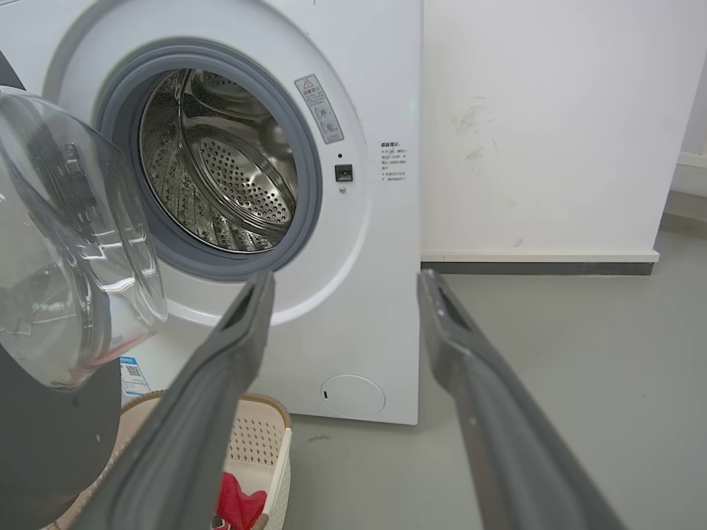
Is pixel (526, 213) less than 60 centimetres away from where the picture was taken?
nope
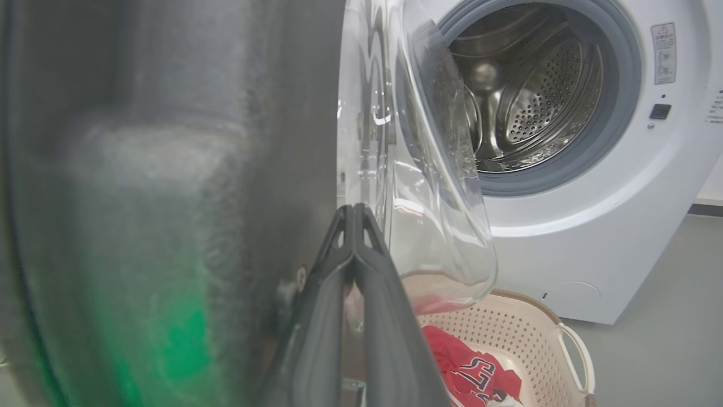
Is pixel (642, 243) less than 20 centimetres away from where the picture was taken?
nope
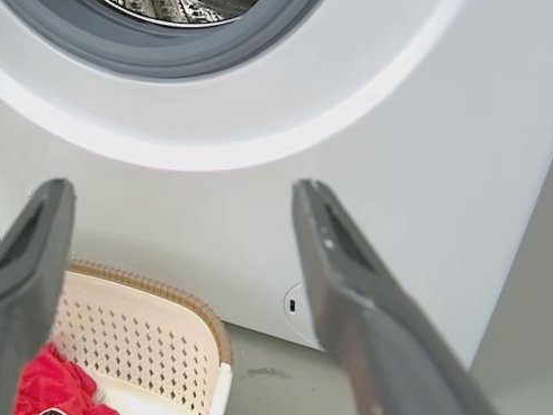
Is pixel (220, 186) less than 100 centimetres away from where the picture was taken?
yep
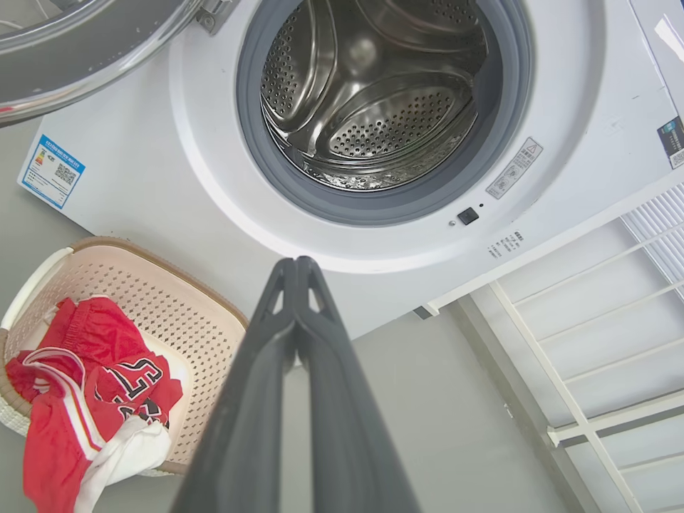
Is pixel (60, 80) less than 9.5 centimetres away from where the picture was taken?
nope
